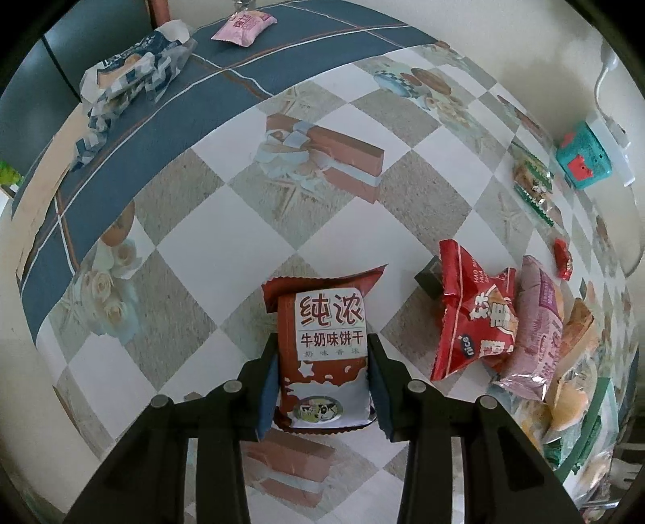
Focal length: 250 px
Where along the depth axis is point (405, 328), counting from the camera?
~13.8 cm
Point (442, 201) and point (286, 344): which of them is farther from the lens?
point (442, 201)
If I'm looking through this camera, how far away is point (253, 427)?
~6.2 cm
